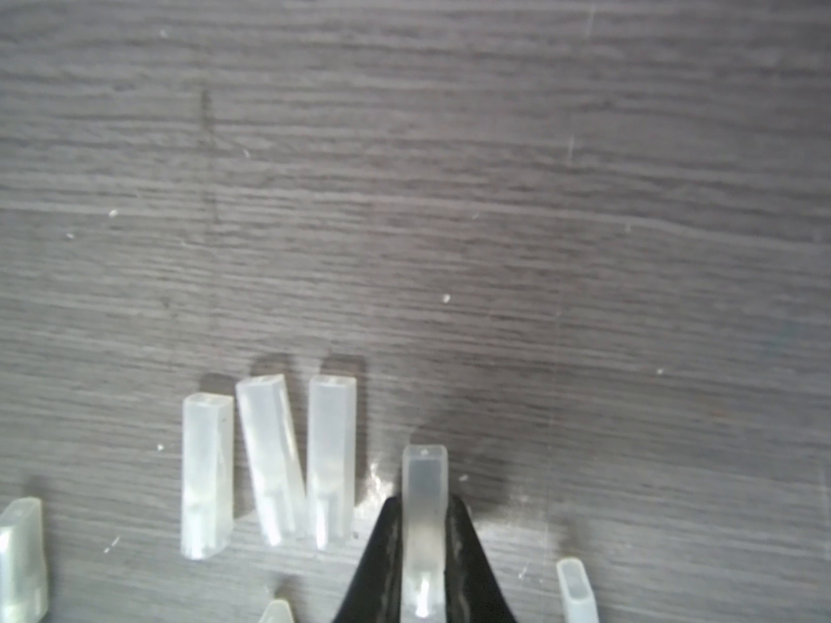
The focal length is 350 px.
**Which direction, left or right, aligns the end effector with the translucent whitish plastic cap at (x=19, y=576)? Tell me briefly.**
The answer is left.

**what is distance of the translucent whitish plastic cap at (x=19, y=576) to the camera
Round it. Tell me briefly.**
4 inches.

